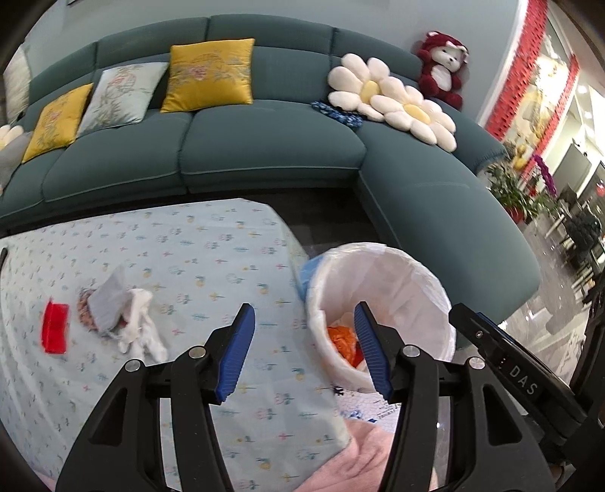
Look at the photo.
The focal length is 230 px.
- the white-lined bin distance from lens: 47.2 cm.
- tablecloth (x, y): <182, 257>
